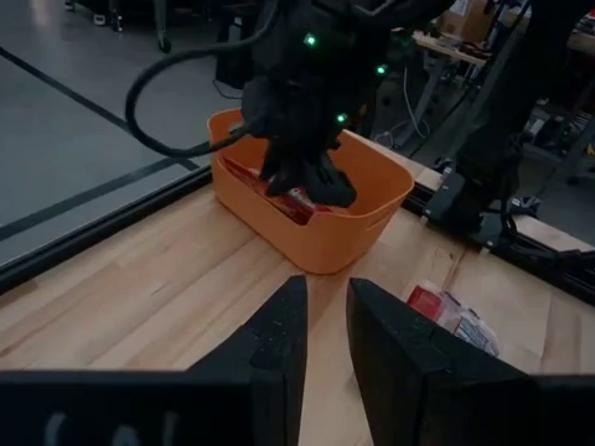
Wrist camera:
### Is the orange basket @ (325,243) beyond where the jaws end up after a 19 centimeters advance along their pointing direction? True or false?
True

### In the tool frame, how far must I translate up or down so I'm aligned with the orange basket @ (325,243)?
Down: 12.9 centimeters

